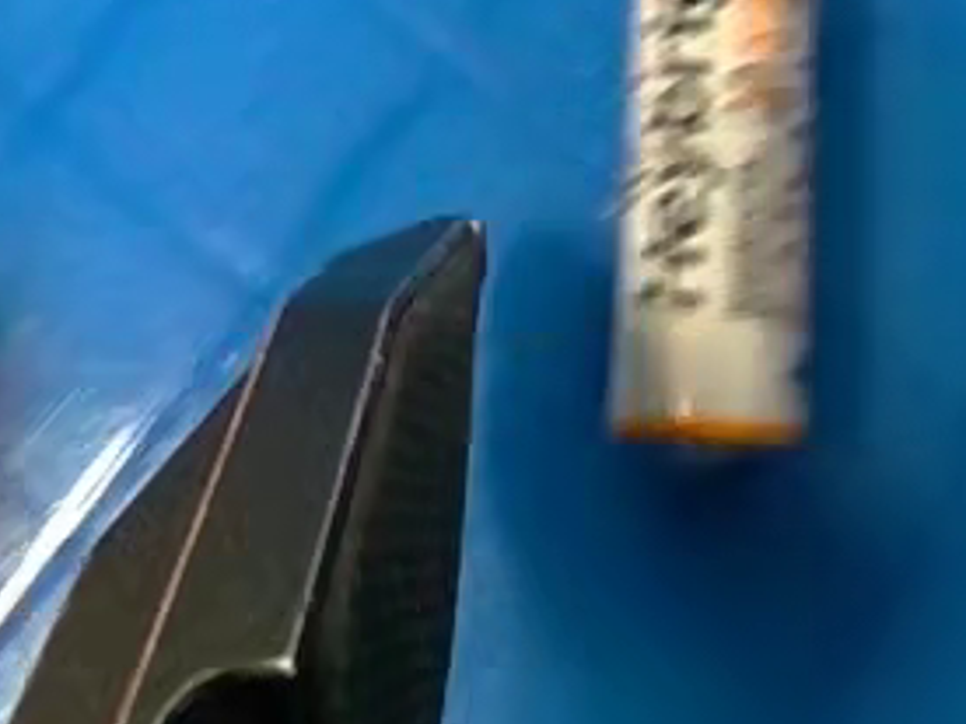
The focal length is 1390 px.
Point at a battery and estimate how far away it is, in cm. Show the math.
Position in the image: (719, 120)
Edges: (629, 115), (814, 124)
Span in pixels = sqrt((814 - 629)^2 + (124 - 115)^2) = 185 px
Actual span ≈ 1.5 cm
Distance from the camera = focal length * actual span / span in pixels = 1390 * 1.5 / 185 = 11.3 cm
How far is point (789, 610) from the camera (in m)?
0.103
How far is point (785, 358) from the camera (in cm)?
10.3
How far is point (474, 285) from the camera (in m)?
0.093
